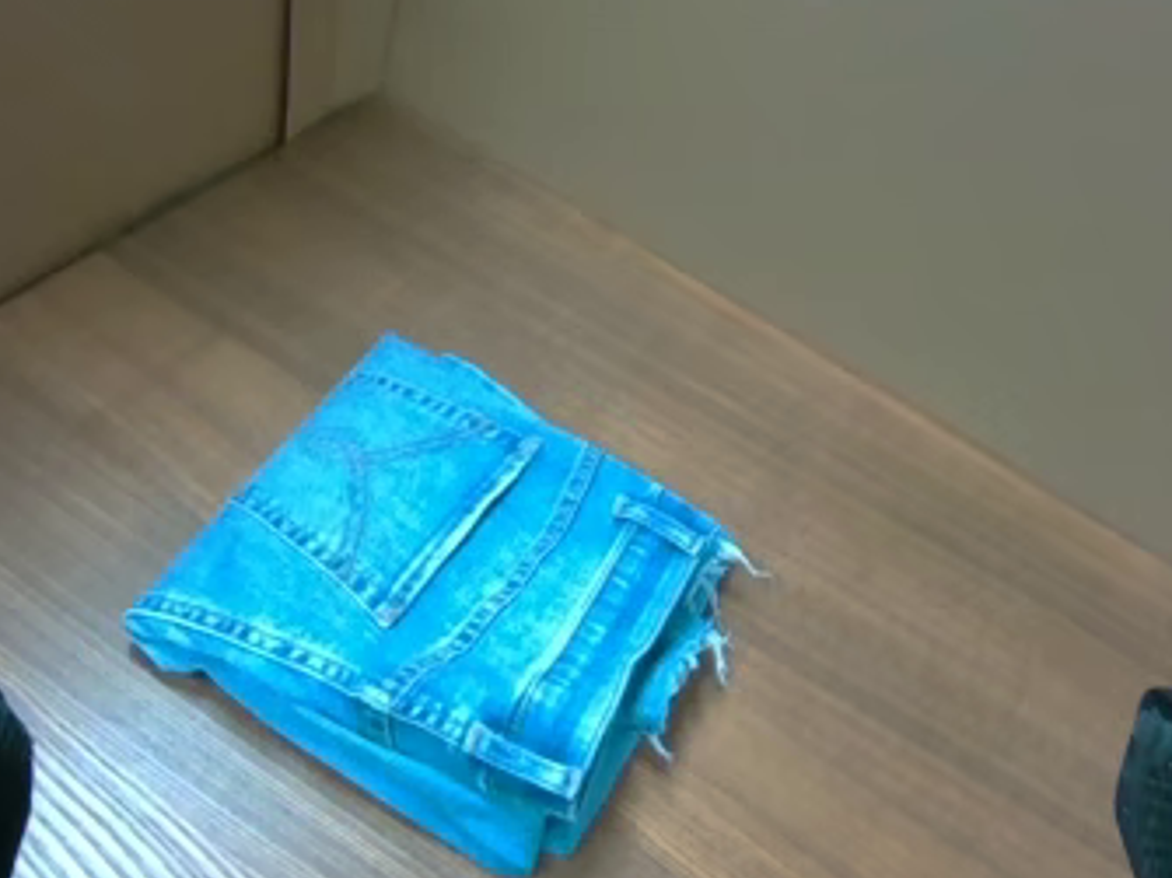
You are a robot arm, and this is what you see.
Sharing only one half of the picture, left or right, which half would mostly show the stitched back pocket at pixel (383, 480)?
Left.

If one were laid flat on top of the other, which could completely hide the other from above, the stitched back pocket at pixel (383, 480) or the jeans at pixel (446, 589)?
The jeans.

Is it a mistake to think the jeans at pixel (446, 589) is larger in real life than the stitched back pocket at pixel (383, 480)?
No.

